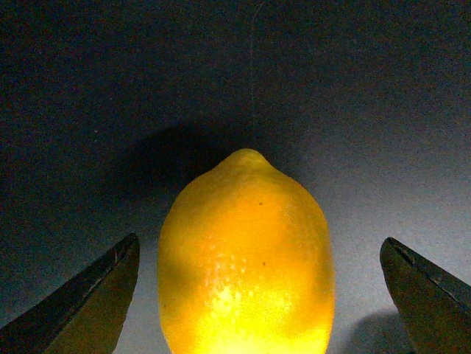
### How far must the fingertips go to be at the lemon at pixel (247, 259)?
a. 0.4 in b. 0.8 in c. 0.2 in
b

